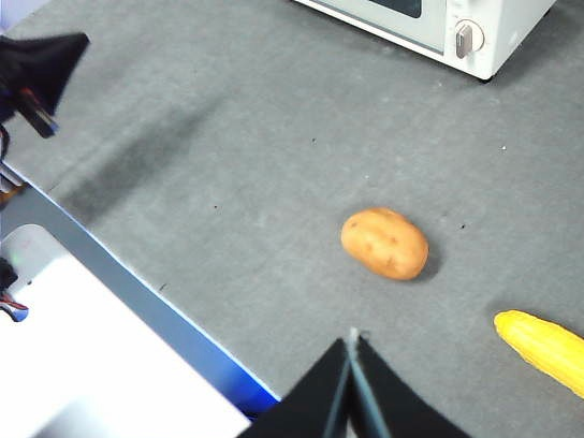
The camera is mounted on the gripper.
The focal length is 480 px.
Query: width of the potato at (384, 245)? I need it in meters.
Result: 0.061 m
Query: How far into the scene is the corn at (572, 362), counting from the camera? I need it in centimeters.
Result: 40.0 cm
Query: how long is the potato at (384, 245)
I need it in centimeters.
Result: 9.0 cm
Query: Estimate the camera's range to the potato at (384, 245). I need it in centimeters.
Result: 45.9 cm
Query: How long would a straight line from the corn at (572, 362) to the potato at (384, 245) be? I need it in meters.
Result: 0.189 m
